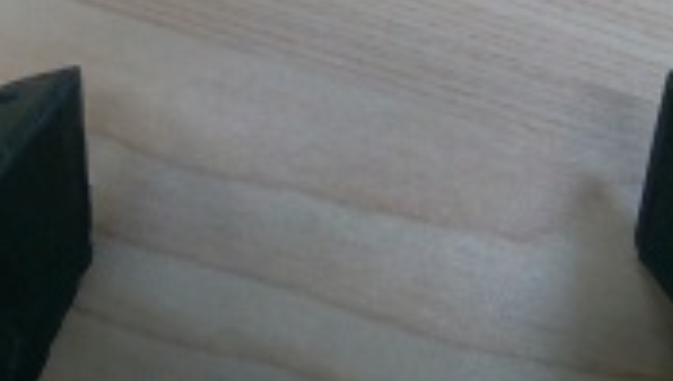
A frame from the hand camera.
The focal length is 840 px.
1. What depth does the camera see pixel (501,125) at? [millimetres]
112 millimetres
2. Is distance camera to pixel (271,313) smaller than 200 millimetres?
yes
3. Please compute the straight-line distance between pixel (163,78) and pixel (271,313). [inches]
1.4 inches
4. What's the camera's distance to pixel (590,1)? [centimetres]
12.1 centimetres
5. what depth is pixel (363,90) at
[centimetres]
11.4 centimetres
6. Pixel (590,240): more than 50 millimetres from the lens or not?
yes
